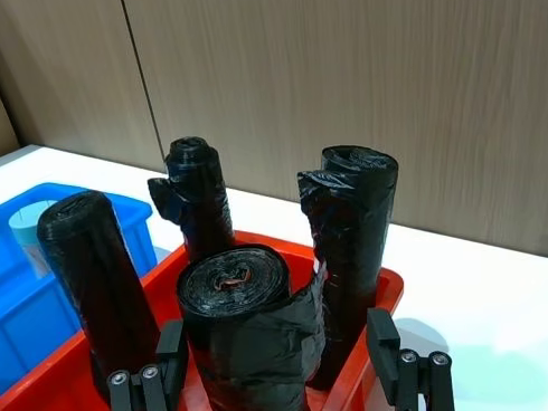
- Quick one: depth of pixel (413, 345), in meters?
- 0.347 m
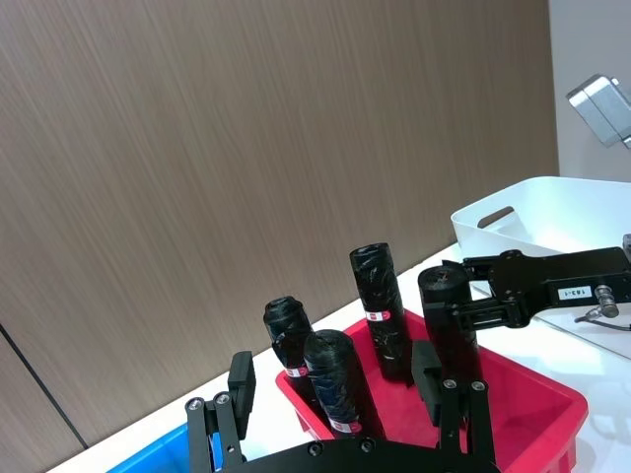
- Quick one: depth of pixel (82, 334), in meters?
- 0.484 m
